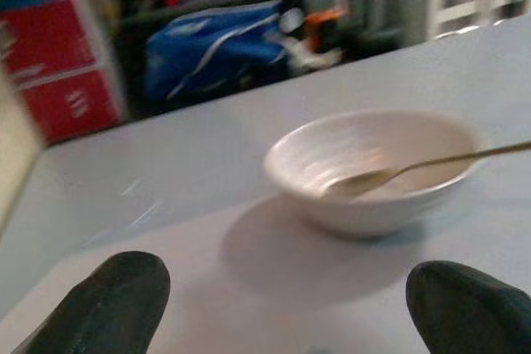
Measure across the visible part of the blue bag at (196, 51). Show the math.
Real size: about 26.9 cm
Edges: (147, 62), (277, 35)
Size in pixels = sqrt((277 - 147)^2 + (62 - 35)^2) = 133 px
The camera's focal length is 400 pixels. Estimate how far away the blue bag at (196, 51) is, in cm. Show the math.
Distance = focal length * real size / size in pixels = 400 * 26.9 / 133 = 80.9 cm
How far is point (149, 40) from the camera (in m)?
0.799
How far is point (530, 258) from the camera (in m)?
0.266
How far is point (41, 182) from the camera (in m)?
0.559
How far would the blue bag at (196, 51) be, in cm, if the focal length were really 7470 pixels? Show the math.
Distance = focal length * real size / size in pixels = 7470 * 26.9 / 133 = 1510.8 cm
